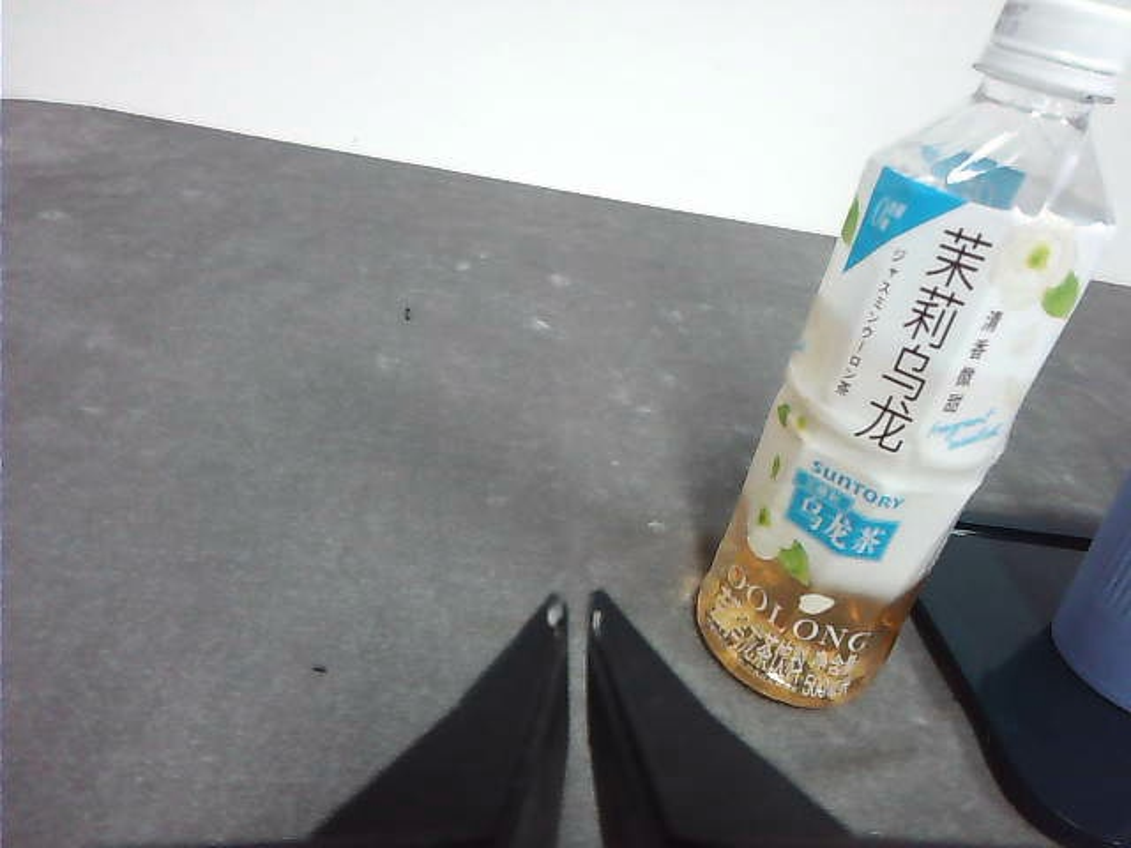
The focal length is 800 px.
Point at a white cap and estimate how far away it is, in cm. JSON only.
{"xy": [1062, 45], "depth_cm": 17.4}
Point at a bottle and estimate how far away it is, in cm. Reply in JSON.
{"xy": [979, 221], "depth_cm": 18.3}
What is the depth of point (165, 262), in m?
0.45
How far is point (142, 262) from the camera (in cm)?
44.3
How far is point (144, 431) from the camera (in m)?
0.32
